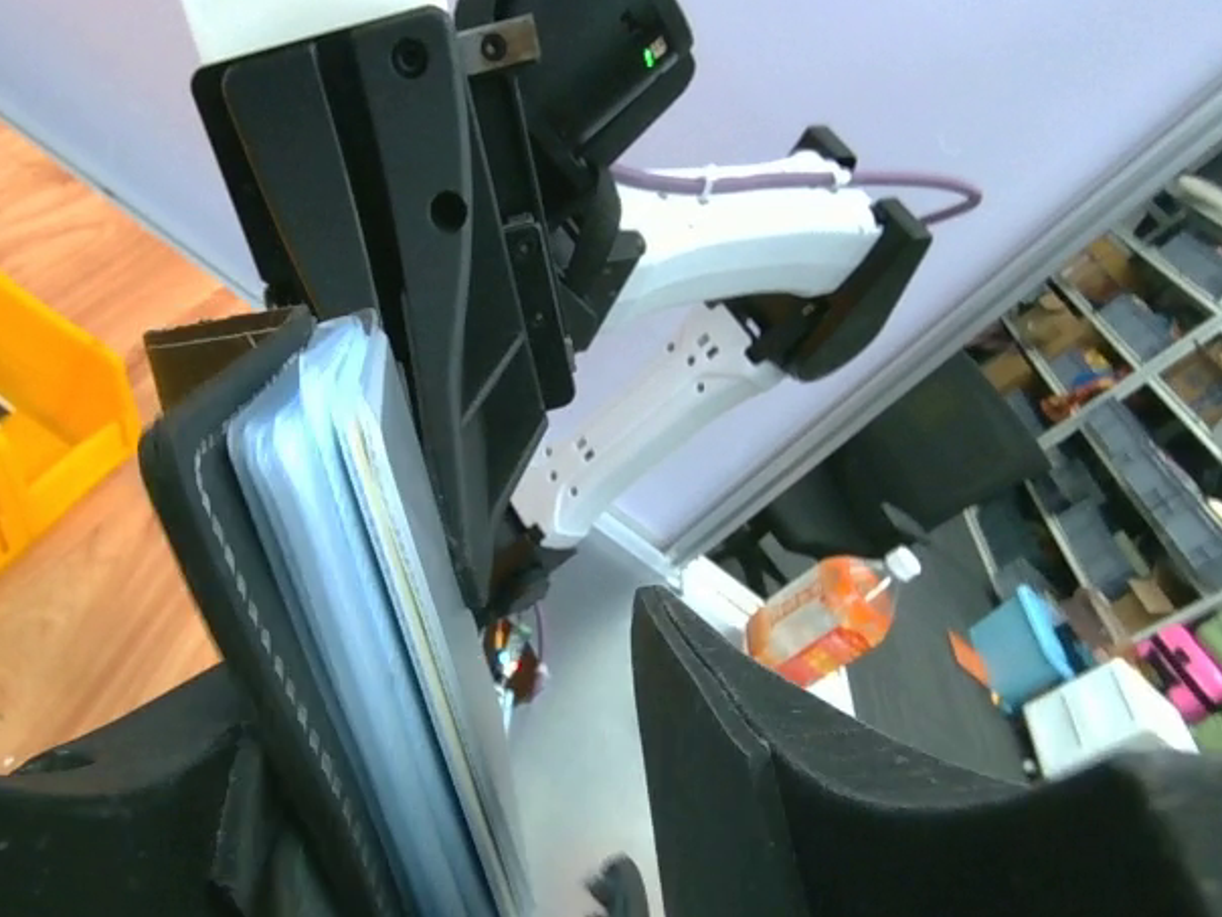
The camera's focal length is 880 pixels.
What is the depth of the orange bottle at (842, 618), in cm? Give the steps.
Physical span ≈ 9.7 cm
Opposite edges: (809, 572), (865, 650)
Apparent span = sqrt((865 - 809)^2 + (650 - 572)^2) = 96 px
Depth = focal length * physical span / apparent span = 880 * 9.7 / 96 = 88.9 cm
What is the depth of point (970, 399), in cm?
249.8
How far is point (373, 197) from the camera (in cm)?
18.6
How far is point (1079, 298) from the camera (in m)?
5.518
